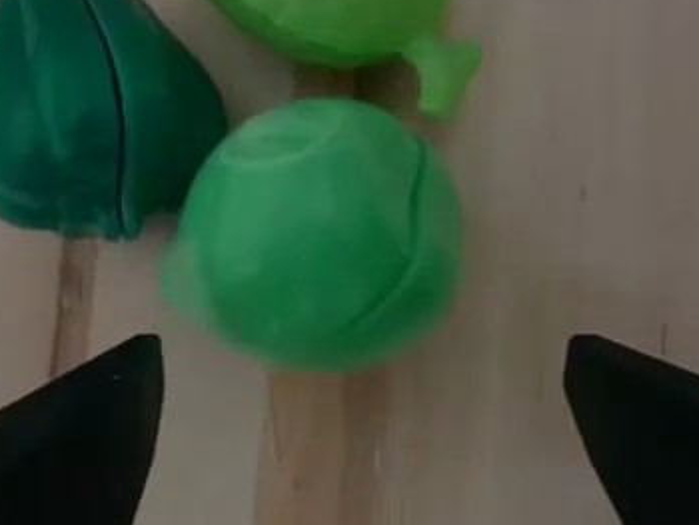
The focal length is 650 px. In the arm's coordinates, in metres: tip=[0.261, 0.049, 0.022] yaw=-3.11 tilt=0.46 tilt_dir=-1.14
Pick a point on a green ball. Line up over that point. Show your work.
Green ball: at (312, 260)
Where the gripper would land: (369, 371)
Gap right in the picture ≈ -0.007 m
Gap up in the picture ≈ 0.018 m
Picture right, in the arm's axes = (cos(yaw), sin(yaw)) = (cos(-3.11), sin(-3.11)) = (-1.000, -0.032)
Picture up, in the arm's axes = (-sin(yaw), cos(yaw)) = (0.032, -1.000)
Move = gap right · picture right + gap up · picture up = -0.007 · (-1.000, -0.032) + 0.018 · (0.032, -1.000) = (0.008, -0.018) m
Goal = tip + move = (0.261, 0.049) + (0.008, -0.018) = (0.269, 0.031) m
Length of the move = √(0.008² + (-0.018)²) = 0.01970 m
Already lined up (within 0.02 m)? 0.01970 < 0.02, so yes
